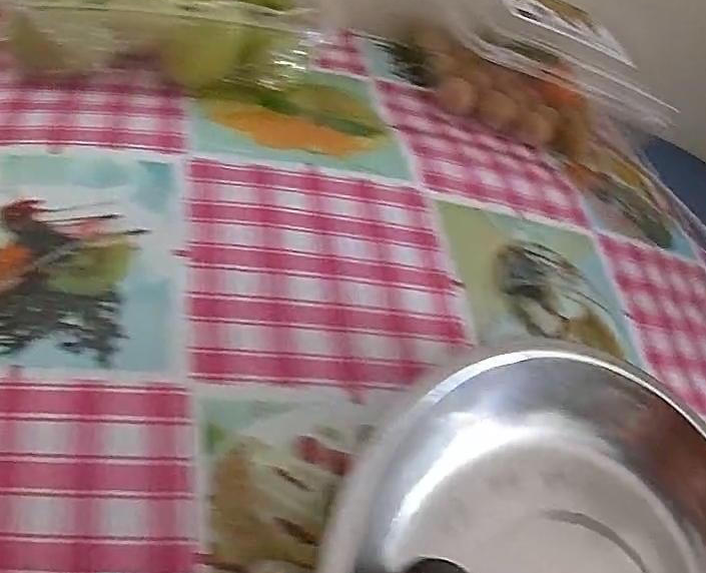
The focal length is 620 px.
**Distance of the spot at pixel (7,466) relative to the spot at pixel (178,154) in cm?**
16.8 cm

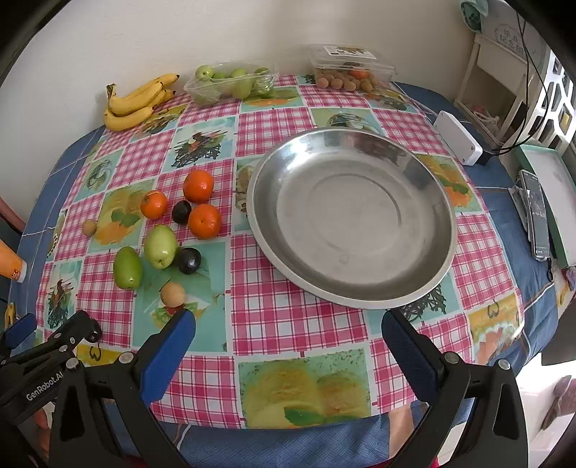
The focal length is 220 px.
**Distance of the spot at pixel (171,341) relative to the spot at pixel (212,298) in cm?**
12.5 cm

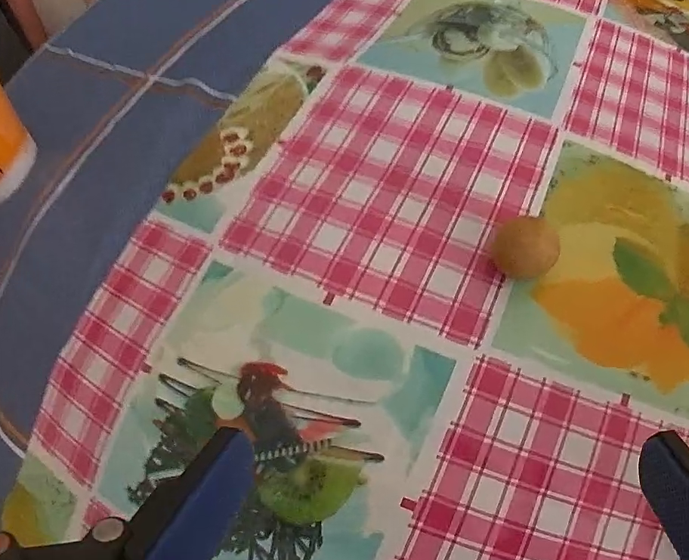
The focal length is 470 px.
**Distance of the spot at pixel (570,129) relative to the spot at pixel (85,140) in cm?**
28.5 cm

